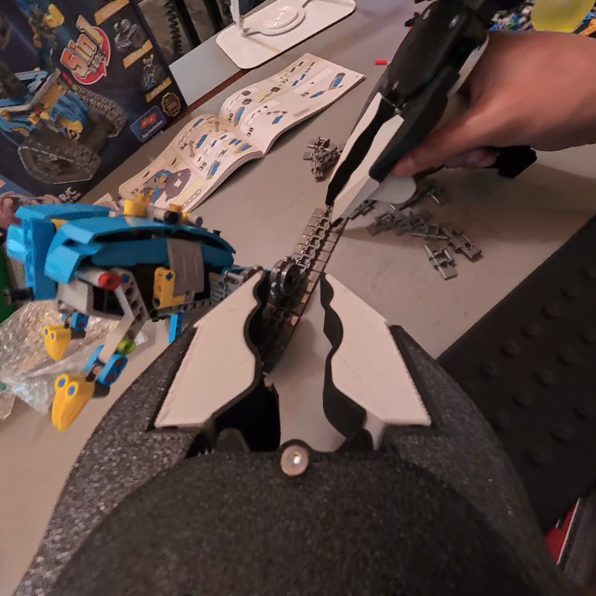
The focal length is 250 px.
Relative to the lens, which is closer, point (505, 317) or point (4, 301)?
point (505, 317)

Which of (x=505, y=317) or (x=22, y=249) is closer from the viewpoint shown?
(x=22, y=249)

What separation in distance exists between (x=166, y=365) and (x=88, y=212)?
115 millimetres

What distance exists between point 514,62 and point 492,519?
0.236 meters

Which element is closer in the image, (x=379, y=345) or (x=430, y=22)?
(x=379, y=345)

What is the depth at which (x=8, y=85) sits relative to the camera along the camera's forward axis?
26.8 centimetres

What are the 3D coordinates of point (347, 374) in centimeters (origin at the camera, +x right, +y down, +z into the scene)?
(1.5, 2.3, 7.5)

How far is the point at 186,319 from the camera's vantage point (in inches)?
10.36

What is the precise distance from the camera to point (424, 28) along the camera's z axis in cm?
17.1

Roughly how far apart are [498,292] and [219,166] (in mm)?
332

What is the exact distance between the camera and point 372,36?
0.382 meters

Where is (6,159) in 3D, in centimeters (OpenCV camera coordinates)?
(-34.8, -16.6, 29.9)

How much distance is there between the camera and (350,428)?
0.239 feet

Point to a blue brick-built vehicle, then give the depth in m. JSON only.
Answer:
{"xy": [129, 245], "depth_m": 0.126}

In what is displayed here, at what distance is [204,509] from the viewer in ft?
0.147

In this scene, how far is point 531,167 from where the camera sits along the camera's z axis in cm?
24.6

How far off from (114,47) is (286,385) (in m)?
0.450

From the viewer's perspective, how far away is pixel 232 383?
0.072 m
